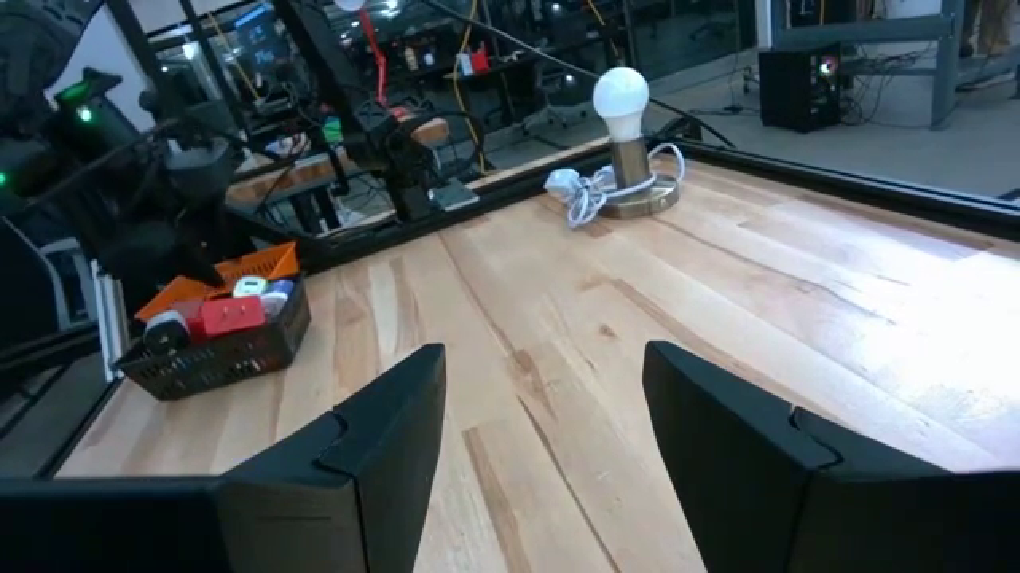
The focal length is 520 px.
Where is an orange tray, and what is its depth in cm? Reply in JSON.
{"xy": [271, 263], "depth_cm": 62.2}
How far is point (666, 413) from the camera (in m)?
0.094
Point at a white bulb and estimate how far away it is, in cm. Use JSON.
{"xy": [622, 86], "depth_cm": 57.2}
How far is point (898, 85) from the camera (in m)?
3.087
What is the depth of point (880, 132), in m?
2.831
